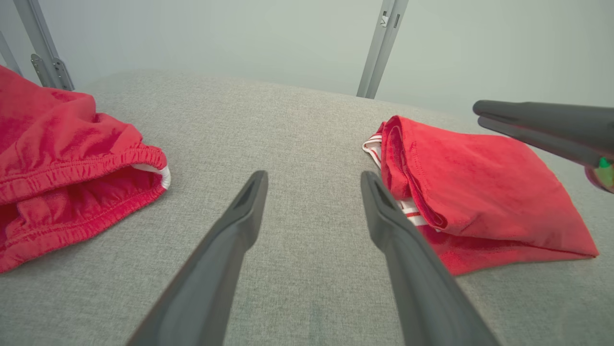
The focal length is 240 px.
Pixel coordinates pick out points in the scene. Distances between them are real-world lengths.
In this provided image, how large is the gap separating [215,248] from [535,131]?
0.186 metres

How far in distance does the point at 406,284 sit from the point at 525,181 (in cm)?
26.5

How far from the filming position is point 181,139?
10.50 inches

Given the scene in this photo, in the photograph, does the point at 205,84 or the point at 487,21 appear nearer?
the point at 205,84

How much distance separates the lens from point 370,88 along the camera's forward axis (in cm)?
78.2

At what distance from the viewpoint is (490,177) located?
23.3 cm

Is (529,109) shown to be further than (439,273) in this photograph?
Yes

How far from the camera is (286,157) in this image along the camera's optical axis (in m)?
0.267

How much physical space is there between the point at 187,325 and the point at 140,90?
0.409 metres

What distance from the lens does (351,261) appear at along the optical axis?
191 mm

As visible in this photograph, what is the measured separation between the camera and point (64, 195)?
6.52 inches

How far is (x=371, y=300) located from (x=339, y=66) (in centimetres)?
69.5

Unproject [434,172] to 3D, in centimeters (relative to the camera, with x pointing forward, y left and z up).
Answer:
(23.0, -12.6, -0.7)

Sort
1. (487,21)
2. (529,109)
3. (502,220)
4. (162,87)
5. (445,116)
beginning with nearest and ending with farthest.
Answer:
(529,109)
(502,220)
(162,87)
(445,116)
(487,21)

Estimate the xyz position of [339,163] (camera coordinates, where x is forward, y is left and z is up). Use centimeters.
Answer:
(27.4, -3.9, 0.3)

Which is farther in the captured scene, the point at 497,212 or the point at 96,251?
the point at 497,212

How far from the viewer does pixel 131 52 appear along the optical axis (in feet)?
2.341

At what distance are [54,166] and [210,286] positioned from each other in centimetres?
19.0

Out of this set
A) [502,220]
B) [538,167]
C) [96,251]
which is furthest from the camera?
[538,167]

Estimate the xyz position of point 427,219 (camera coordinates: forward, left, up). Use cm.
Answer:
(18.9, -9.8, -4.4)

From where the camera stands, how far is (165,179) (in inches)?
7.78

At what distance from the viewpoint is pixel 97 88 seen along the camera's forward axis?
352 mm

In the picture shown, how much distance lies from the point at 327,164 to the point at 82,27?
91.0cm
